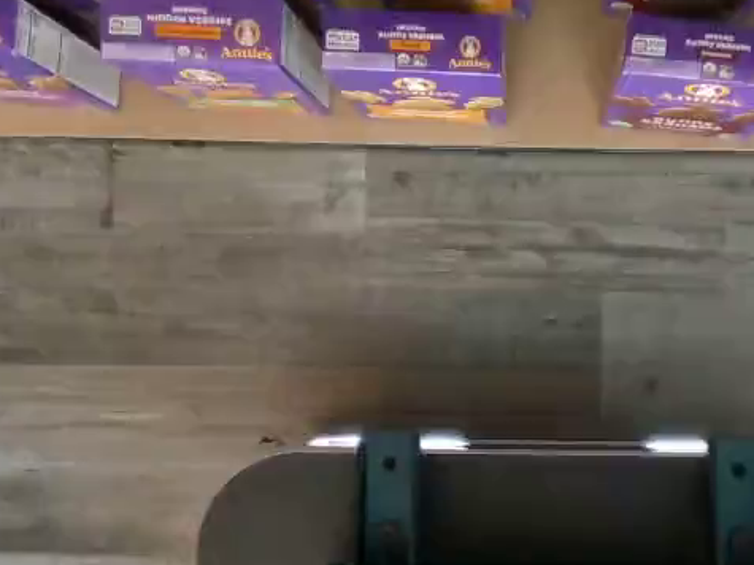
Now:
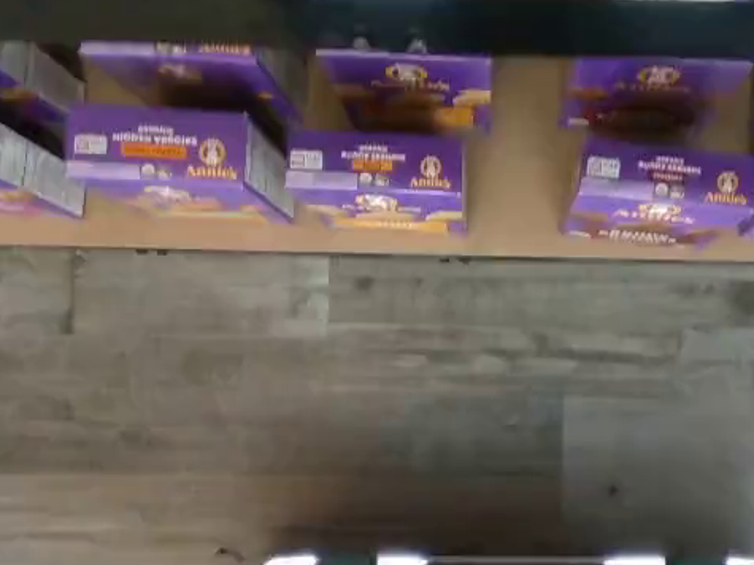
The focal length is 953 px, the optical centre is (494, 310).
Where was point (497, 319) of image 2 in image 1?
[536, 214]
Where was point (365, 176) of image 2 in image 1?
[403, 57]
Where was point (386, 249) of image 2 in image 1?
[423, 141]
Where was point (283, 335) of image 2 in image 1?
[321, 230]
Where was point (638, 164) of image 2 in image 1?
[686, 42]
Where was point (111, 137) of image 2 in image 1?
[146, 17]
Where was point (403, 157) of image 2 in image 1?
[442, 37]
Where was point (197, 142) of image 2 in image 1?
[232, 22]
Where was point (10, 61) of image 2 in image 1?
out of view
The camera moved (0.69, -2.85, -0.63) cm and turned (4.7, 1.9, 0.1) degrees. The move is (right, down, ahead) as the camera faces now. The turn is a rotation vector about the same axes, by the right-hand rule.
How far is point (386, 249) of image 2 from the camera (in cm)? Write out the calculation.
In image 1: (423, 141)
Lens distortion: small
With the camera's turn undone = (423, 141) rotated by (-4.7, -1.9, -0.1) degrees = (392, 220)
Disparity in y = 220 - 249 = -29 px
Pixels from centre = 220 - 310 = -90 px
Depth = (focal length * move down - pixels from centre * move ahead) / disparity = (953 * (-2.85) - (-90) * (-0.63)) / (-29) = (-2716.05 - 56.7) / (-29) = -2772.75 / (-29) = 95.6 cm
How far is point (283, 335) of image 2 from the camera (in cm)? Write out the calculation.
In image 1: (321, 230)
Lens distortion: small
With the camera's turn undone = (321, 230) rotated by (-4.7, -1.9, -0.1) degrees = (289, 308)
Disparity in y = 308 - 335 = -27 px
Pixels from centre = 308 - 310 = -2 px
Depth = (focal length * move down - pixels from centre * move ahead) / disparity = (953 * (-2.85) - (-2) * (-0.63)) / (-27) = (-2716.05 - 1.26) / (-27) = -2717.31 / (-27) = 100.6 cm
